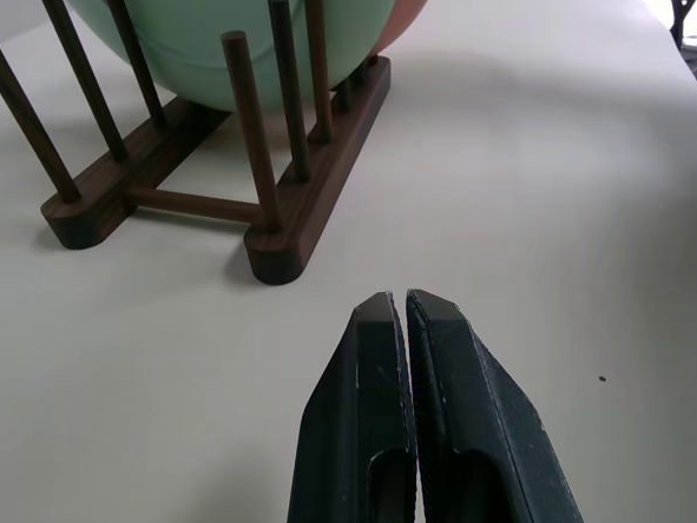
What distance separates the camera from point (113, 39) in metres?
0.256

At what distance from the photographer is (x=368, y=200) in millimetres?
244

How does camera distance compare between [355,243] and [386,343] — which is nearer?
[386,343]

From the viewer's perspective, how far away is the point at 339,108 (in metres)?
0.279

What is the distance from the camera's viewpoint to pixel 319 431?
0.064m

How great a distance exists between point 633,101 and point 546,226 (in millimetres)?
161

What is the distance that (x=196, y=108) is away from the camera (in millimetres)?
299

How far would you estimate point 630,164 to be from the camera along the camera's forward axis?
0.257 meters

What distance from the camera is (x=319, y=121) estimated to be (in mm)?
247

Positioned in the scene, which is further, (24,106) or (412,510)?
(24,106)

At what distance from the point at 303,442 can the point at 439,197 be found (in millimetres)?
196

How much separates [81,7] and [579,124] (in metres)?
0.297

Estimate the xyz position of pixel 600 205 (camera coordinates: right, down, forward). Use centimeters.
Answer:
(12.7, -2.8, 23.1)

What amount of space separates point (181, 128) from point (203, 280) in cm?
12.5

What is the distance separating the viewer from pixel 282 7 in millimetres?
177

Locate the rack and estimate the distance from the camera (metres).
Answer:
[310,207], 0.212 metres

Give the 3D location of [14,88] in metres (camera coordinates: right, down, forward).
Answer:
(-0.138, -0.072, 0.193)
